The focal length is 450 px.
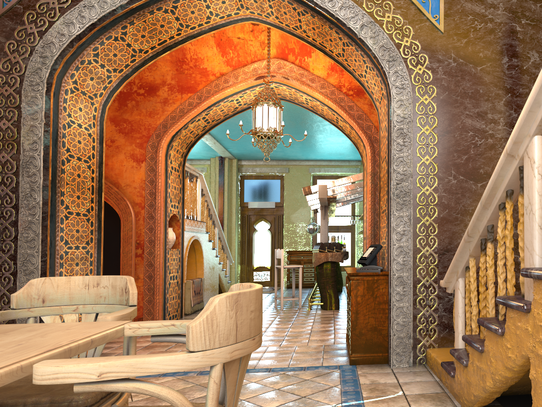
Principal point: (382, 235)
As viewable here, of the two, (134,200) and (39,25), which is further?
(134,200)

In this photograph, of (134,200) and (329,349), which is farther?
(134,200)

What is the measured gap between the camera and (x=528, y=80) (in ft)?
17.3

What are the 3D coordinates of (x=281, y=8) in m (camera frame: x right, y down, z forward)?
(-1.24, -2.76, 5.47)

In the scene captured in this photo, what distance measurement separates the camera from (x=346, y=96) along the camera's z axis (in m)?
8.27

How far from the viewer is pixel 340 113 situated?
323 inches

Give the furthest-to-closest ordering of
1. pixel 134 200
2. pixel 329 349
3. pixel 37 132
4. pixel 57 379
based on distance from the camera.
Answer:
pixel 134 200 → pixel 329 349 → pixel 37 132 → pixel 57 379

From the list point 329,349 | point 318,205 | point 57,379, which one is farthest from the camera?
point 318,205

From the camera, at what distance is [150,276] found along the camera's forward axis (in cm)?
781

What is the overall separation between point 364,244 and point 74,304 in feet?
21.4

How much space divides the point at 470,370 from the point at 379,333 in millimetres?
1786

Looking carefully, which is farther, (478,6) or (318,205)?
(318,205)

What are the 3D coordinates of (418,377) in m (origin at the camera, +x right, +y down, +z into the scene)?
(0.42, 1.43, 4.56)

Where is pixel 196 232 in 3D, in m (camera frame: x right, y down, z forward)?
(-4.00, -0.08, 9.84)

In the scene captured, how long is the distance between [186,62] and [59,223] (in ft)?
13.6

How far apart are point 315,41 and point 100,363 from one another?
5512 millimetres

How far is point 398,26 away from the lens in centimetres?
514

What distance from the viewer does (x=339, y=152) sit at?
1463 centimetres

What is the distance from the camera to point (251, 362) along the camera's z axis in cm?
524

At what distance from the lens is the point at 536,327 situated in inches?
92.1

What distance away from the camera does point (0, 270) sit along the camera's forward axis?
4.63 metres

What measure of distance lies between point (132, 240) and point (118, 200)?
2.41 feet

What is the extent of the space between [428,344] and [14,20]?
564 cm
